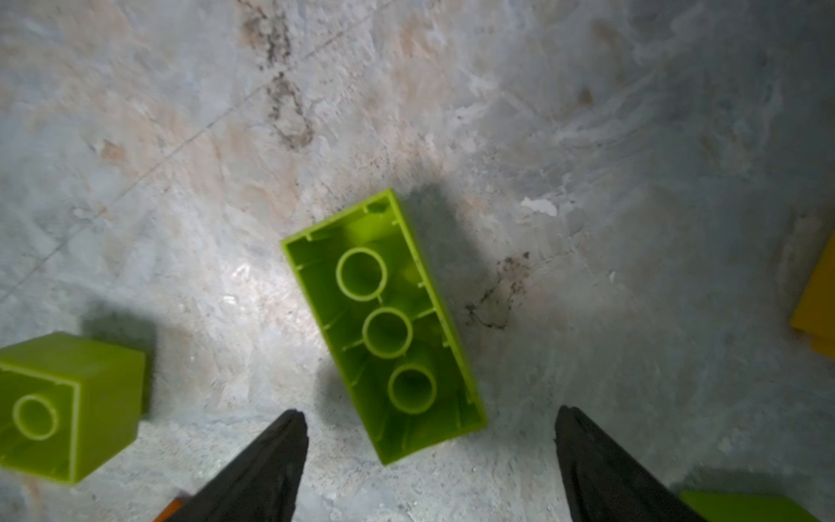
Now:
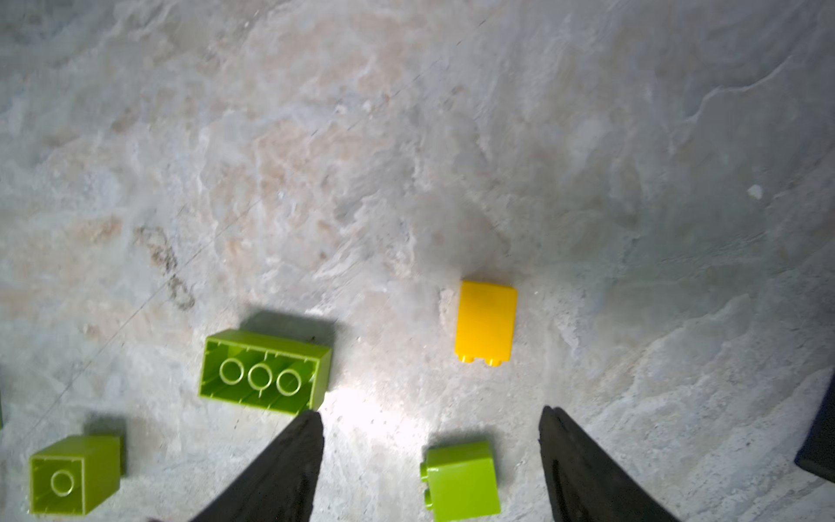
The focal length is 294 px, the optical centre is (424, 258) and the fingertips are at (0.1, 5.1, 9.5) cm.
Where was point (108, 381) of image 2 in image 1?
[132, 251]
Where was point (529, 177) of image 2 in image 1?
out of view
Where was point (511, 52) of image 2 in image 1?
out of view
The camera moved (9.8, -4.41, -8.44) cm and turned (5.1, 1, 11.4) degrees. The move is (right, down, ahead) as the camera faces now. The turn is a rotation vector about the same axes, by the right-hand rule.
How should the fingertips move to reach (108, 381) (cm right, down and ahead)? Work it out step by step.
Match in image 1: (132, 251)
Lens distortion: small, but non-square pixels can throw off triangulation
Estimated depth ~ 18.0 cm
Right of the camera ~ -19.5 cm
Down from the camera ~ 7.1 cm
From the fingertips = (right, down, depth) - fingertips = (-19.5, 7.1, 18.0) - (0.1, 5.1, 9.5) = (-19.6, 2.0, 8.5) cm
Between the fingers? no
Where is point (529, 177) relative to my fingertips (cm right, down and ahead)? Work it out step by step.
Match in image 1: out of view, so can't triangulate
Estimated depth ~ 17.3 cm
Right of the camera ~ 6.1 cm
Down from the camera ~ -4.4 cm
From the fingertips = (right, down, depth) - fingertips = (6.1, -4.4, 17.3) - (0.1, 5.1, 9.5) = (6.0, -9.5, 7.8) cm
Between the fingers? no
